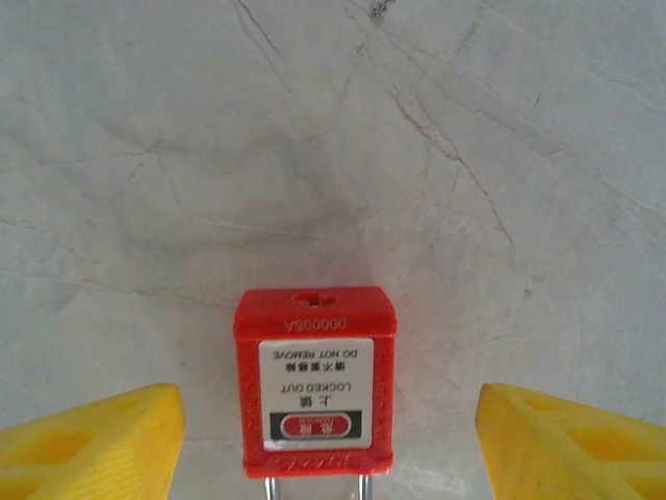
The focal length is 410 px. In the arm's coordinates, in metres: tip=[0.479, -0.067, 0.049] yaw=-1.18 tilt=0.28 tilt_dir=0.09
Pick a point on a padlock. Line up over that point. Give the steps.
Padlock: at (315, 385)
Going straight down, the gripper lands at: (328, 392)
Offset right in the picture ~ -0.002 m
Offset up in the picture ~ 0.002 m
Picture right, in the arm's axes = (cos(yaw), sin(yaw)) = (cos(-1.18), sin(-1.18)) = (0.381, -0.925)
Picture up, in the arm's axes = (-sin(yaw), cos(yaw)) = (0.925, 0.381)
Move = offset right * picture right + offset up * picture up = -0.002 * (0.381, -0.925) + 0.002 * (0.925, 0.381) = (0.001, 0.003) m
Goal = tip + move = (0.479, -0.067) + (0.001, 0.003) = (0.480, -0.064) m
Distance to move = sqrt(0.001**2 + 0.003**2) = 0.003 m
Already lined up (within 0.02 m)? 0.003 < 0.02, so yes
